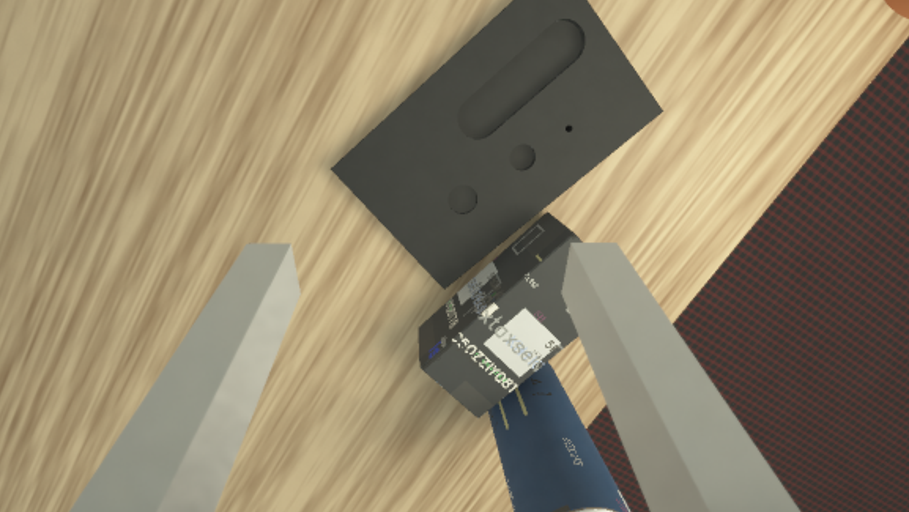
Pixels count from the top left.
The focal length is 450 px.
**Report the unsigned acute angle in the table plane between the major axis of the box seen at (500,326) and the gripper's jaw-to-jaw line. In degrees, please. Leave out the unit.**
44

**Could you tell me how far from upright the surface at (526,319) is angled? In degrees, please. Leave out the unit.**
90

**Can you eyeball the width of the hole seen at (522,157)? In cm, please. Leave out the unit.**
1.6

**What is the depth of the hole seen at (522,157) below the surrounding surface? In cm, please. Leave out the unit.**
0.5

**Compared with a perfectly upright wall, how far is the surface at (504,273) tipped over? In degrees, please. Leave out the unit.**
0

